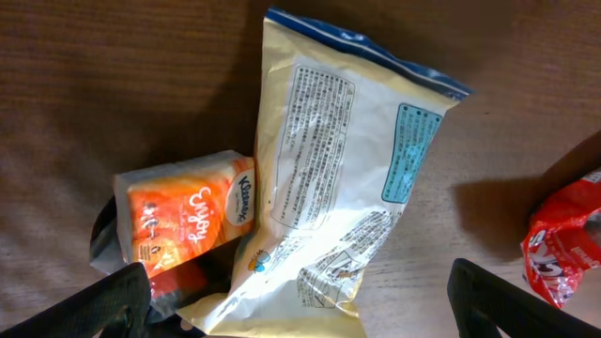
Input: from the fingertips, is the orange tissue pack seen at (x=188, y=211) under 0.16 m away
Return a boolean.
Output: true
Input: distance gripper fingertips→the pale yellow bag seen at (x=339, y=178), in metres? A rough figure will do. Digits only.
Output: 0.08
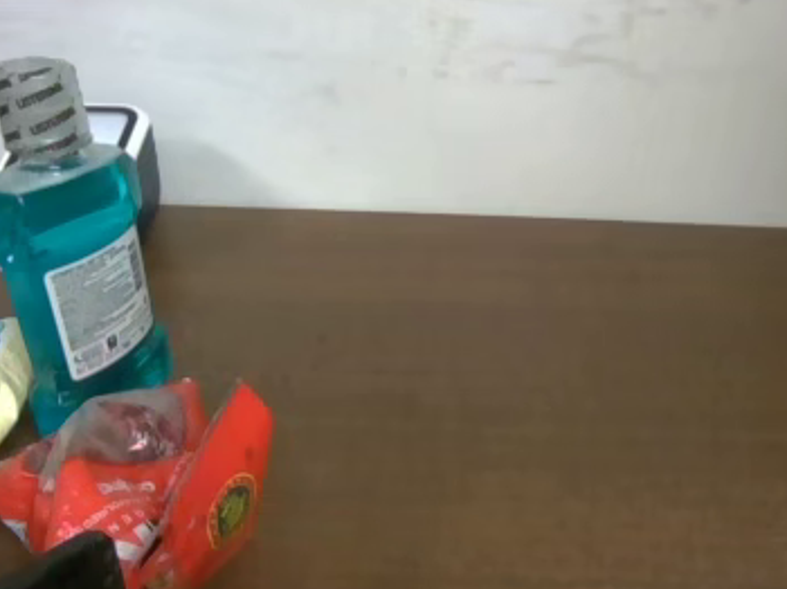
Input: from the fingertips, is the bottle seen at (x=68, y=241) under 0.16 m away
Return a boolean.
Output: false
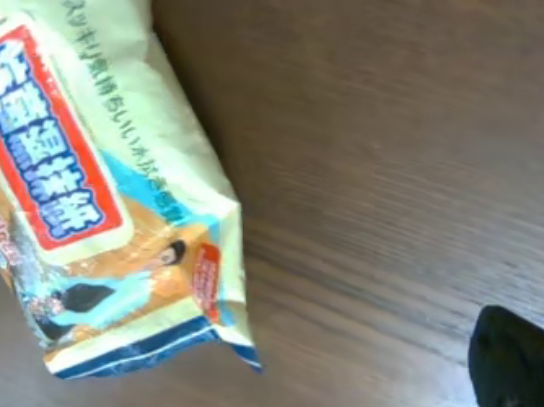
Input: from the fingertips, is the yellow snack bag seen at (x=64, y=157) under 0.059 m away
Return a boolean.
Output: false
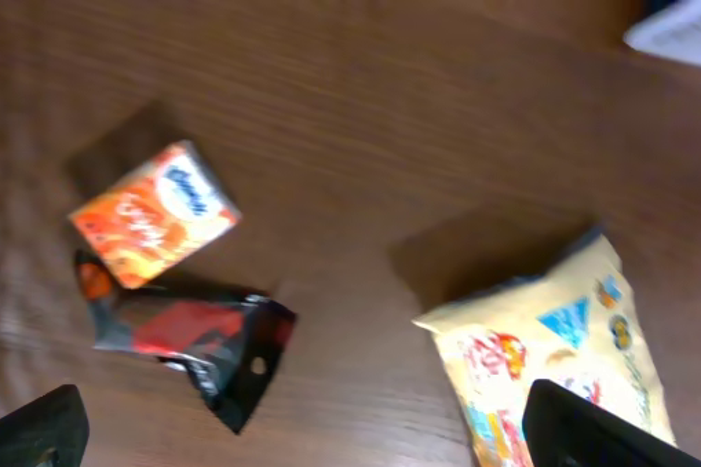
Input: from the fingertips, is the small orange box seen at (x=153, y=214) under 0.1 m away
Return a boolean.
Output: false
